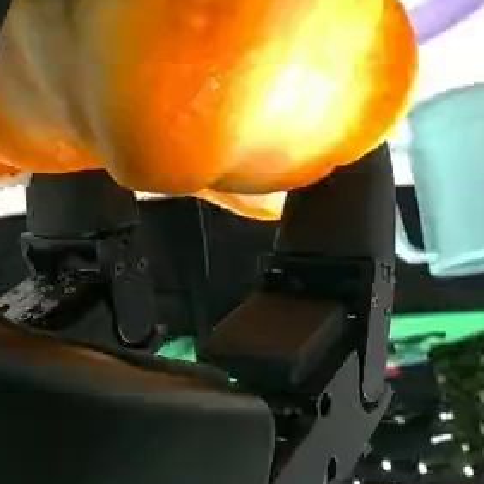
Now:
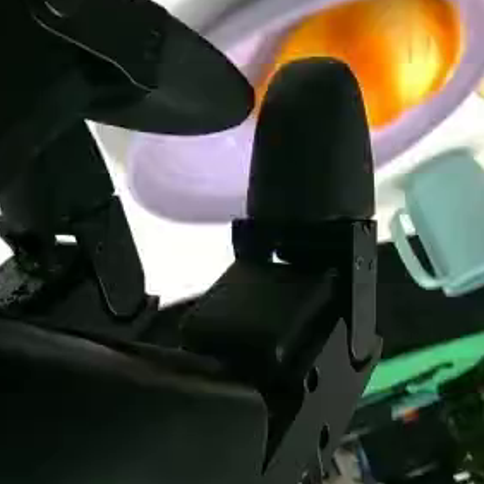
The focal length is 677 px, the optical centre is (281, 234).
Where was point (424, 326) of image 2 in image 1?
[414, 294]
